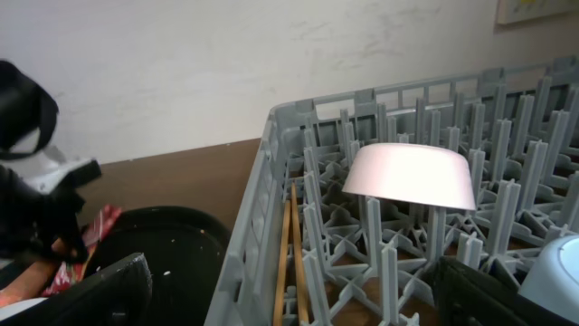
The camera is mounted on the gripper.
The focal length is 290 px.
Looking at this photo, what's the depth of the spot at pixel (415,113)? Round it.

0.42m.

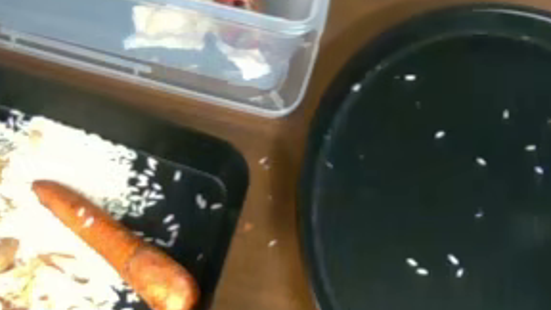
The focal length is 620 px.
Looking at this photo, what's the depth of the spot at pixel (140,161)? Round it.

0.41m.

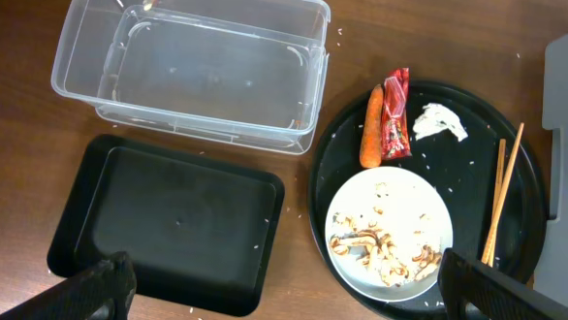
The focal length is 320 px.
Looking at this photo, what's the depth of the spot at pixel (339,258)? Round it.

0.44m.

